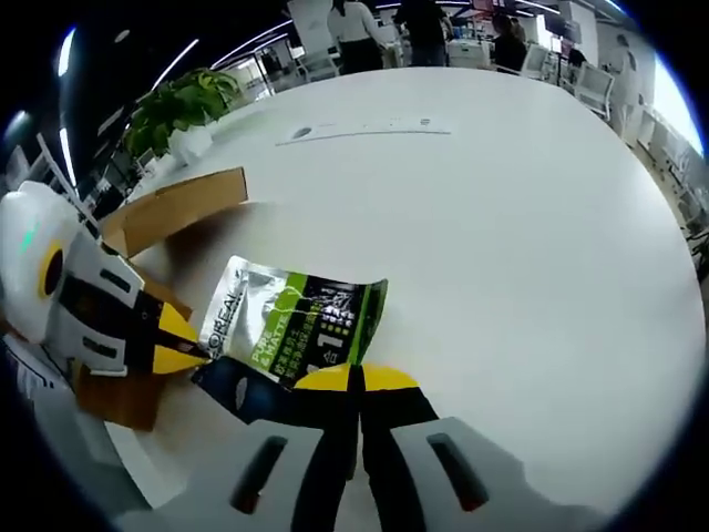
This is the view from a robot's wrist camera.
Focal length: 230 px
the pouch near (294, 320) vs the potted plant near (183, 105) farther: potted plant
farther from camera (the spot at pixel (192, 176) vs the open cardboard shoe box near (177, 205)): spot at pixel (192, 176)
the spot at pixel (481, 125) vs the spot at pixel (175, 353) depth delta (mm): 137
the spot at pixel (347, 140) observed depth (mm): 296
camera depth of the spot at pixel (489, 137) (mm): 232
depth to the spot at pixel (463, 249) (mm): 155
